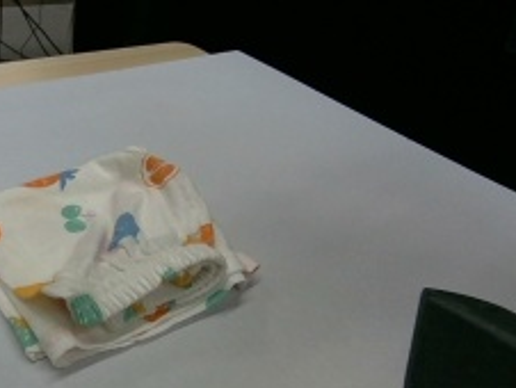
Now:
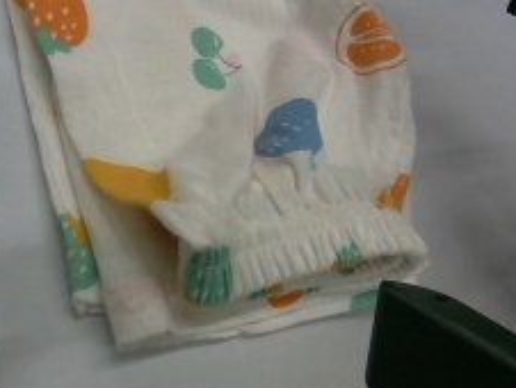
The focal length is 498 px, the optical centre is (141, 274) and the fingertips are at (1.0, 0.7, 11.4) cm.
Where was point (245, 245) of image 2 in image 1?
[103, 291]
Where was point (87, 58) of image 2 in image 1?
[3, 245]
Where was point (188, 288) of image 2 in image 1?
[77, 321]
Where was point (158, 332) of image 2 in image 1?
[69, 348]
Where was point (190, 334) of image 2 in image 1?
[96, 348]
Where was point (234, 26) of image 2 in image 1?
[85, 197]
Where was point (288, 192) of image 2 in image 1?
[124, 259]
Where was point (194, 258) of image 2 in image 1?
[72, 306]
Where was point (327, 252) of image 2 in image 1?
[155, 277]
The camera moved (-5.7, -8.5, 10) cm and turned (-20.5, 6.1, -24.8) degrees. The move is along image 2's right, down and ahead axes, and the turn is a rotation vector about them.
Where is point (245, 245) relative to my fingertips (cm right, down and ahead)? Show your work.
In image 1: (103, 291)
Lens distortion: small
With the camera's turn undone = (103, 291) rotated by (20.5, -6.1, 24.8) degrees = (83, 80)
Shift in y = 80 - 245 = -165 px
Pixels from centre = 80 - 274 = -194 px
Depth = (focal length × move down - pixels from centre × move ahead) / shift = (498 × (-8.5) - (-194) × 10) / (-165) = (-4233 - (-1940)) / (-165) = -2293 / (-165) = 13.9 cm
Right of the camera = (x - centre x) × depth / focal length = (245 - 141) × 13.9 / 498 = 2.9 cm
Down from the camera = (y - centre y) × depth / focal length = (245 - 274) × 13.9 / 498 = -0.8 cm
Offset = (right, down, depth) - fingertips = (2.9, -0.8, 13.9) - (1.0, 0.7, 11.4) = (1.9, -1.5, 2.5) cm
Is that point where the fingertips would close? no
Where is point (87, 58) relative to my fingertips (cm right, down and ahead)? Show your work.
In image 1: (3, 245)
Lens distortion: small
With the camera's turn undone = (3, 245) rotated by (20.5, -6.1, 24.8) degrees = (-3, -25)
Shift in x = -3 - 87 = -90 px
Pixels from centre = -3 - 141 = -144 px
Depth = (focal length × move right - pixels from centre × move ahead) / shift = (498 × (-5.7) - (-144) × 10) / (-90) = (-2838.6 - (-1440)) / (-90) = -1398.6 / (-90) = 15.5 cm
Right of the camera = (x - centre x) × depth / focal length = (87 - 141) × 15.5 / 498 = -1.7 cm
Down from the camera = (y - centre y) × depth / focal length = (58 - 274) × 15.5 / 498 = -6.7 cm
Offset = (right, down, depth) - fingertips = (-1.7, -6.7, 15.5) - (1.0, 0.7, 11.4) = (-2.7, -7.4, 4.1) cm
Is that point where the fingertips would close? no
